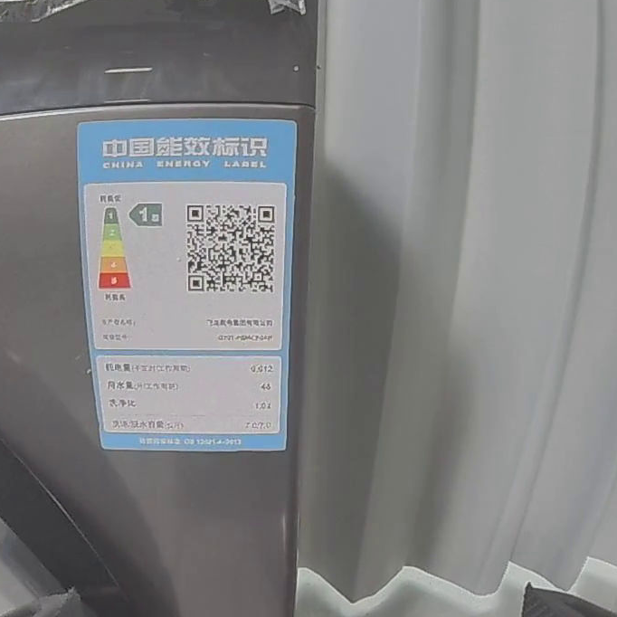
Is the blue label near <188, 287>'s width bigger than 3.2 cm?
Answer:
yes
What depth does the camera see the blue label near <188, 287> at? Give it in cm.
Answer:
Somewhere near 14.5 cm.
